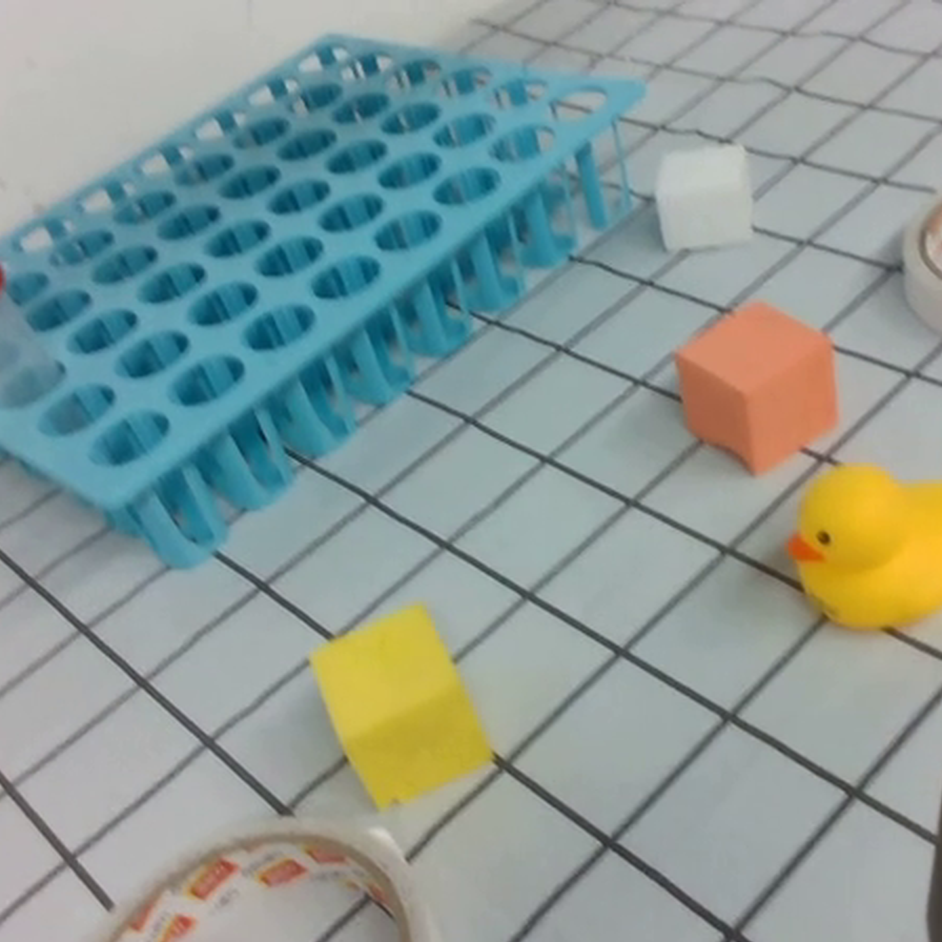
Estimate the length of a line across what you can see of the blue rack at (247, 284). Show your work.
Real size ≈ 28.4 cm
Edge pixels: (11, 455), (608, 80)
Apparent size = √((608 − 11)² + (455 − 80)²) = 705 px
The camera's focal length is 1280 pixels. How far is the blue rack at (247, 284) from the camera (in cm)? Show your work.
Depth = focal length × real size / apparent size = 1280 × 28.4 / 705 = 51.6 cm
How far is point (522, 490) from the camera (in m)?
0.43
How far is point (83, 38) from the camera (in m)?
0.61
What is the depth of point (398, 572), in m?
0.42
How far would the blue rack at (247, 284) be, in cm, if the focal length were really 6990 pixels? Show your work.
Depth = focal length × real size / apparent size = 6990 × 28.4 / 705 = 281.6 cm
